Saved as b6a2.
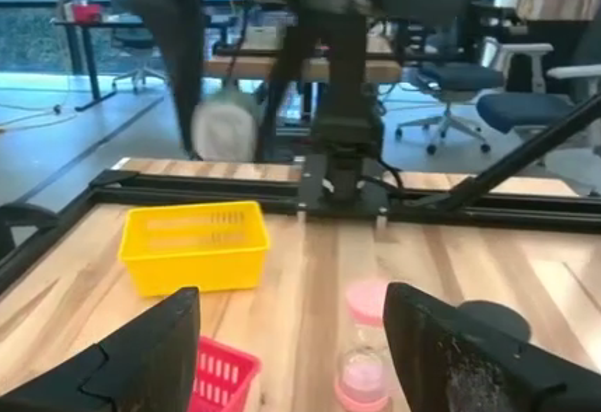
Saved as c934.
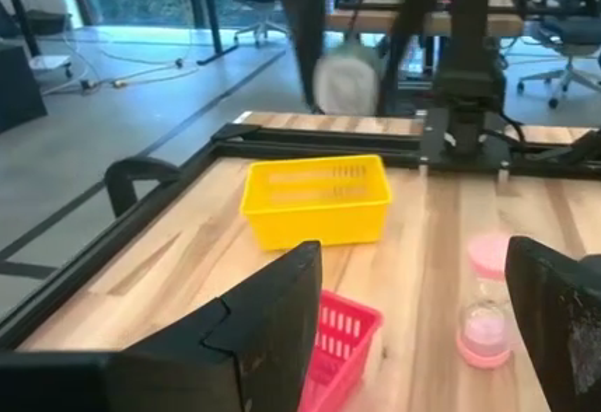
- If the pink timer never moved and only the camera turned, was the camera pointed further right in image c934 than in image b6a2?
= no
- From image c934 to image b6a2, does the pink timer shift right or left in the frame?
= left
